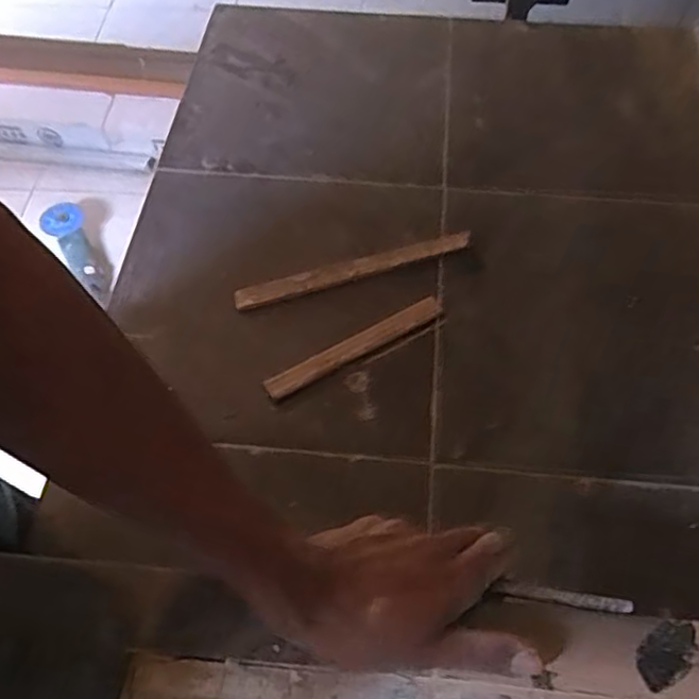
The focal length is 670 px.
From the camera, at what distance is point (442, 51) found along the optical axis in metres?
0.771

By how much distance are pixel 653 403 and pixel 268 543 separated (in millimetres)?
385

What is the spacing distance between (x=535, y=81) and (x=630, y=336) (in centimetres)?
34.0

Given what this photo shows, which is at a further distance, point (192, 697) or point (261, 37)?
point (261, 37)

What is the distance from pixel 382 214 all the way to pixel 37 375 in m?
0.466

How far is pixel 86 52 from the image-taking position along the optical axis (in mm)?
1873

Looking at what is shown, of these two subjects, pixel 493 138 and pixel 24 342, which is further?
pixel 493 138

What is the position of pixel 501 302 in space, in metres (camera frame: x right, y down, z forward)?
(0.143, -0.044, 0.632)

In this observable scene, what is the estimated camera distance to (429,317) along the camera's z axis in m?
0.582

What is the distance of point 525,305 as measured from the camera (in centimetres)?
62.2

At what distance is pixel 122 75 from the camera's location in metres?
1.869

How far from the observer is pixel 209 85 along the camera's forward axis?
772 mm

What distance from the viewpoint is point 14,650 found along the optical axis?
386mm

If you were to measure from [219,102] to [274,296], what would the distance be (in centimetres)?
29.1

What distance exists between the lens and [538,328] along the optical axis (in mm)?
603

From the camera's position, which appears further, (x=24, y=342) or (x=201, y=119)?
(x=201, y=119)

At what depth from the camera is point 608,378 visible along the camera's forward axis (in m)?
0.577

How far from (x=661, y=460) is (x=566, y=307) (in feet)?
0.523

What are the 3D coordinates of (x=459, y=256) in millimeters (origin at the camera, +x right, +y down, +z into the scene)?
(104, -88, 639)

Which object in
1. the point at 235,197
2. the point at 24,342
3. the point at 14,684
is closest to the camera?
the point at 24,342

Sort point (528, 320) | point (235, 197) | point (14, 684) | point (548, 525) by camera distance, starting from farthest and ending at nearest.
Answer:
point (235, 197)
point (528, 320)
point (548, 525)
point (14, 684)

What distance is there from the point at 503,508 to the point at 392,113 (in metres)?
0.446

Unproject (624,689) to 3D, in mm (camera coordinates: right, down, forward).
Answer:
(152, 189, 374)
